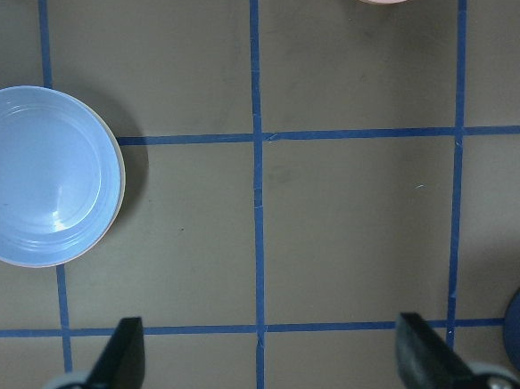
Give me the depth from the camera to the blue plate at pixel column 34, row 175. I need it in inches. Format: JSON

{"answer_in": 20}

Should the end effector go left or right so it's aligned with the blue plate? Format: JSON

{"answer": "left"}

